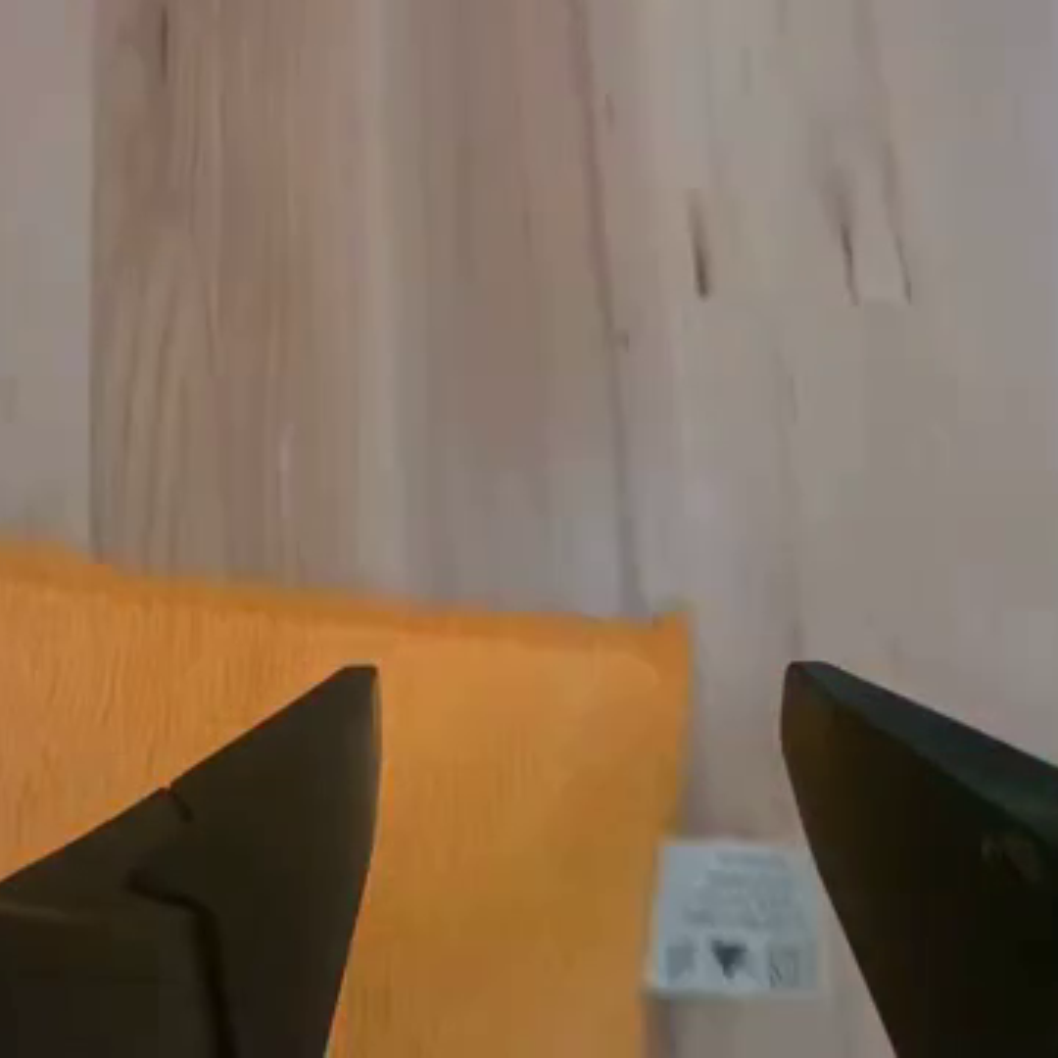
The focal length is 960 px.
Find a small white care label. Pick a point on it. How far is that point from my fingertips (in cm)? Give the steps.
Where the fingertips would meet: pixel (582, 699), depth ≈ 10.9 cm
Small white care label: pixel (724, 912), depth ≈ 14.0 cm
Forward = object depth − fingertip depth = 14.0 − 10.9 = 3.1 cm
Right of the fingertips ≈ 2.4 cm
Down from the fingertips ≈ 3.7 cm
Distance = √(forward² + right² + down²) = √(3.1² + 2.4² + 3.7²) = 5.4 cm
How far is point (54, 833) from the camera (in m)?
0.12
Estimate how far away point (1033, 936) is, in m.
0.07
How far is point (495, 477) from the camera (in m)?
0.14
